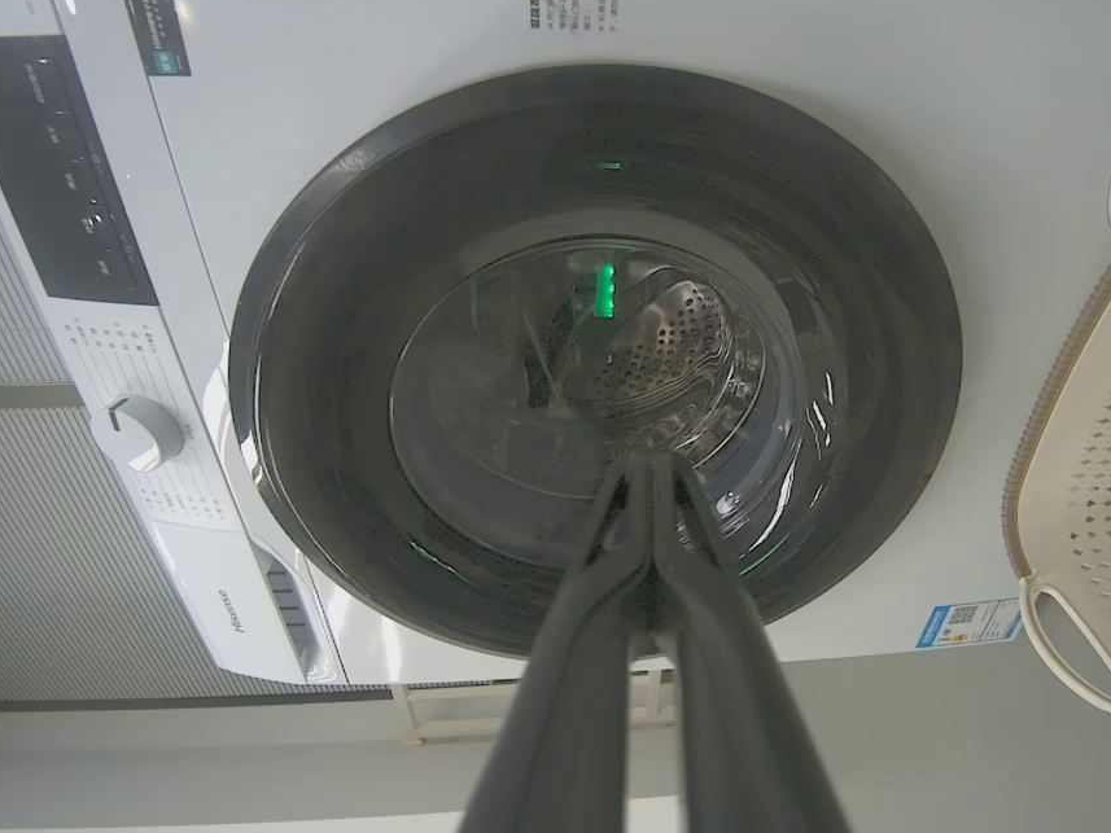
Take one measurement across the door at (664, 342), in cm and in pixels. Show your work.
True span: about 45.7 cm
Endpoints: (231, 408), (954, 299)
Span in the image = sqrt((954 - 231)^2 + (408 - 299)^2) = 731 px
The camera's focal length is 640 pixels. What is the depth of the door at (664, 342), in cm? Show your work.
Depth = focal length * true span / span in the image = 640 * 45.7 / 731 = 40.0 cm
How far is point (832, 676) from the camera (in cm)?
122.5
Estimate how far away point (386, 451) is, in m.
0.46
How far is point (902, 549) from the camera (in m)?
0.57
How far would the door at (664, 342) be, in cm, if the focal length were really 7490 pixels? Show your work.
Depth = focal length * true span / span in the image = 7490 * 45.7 / 731 = 468.3 cm
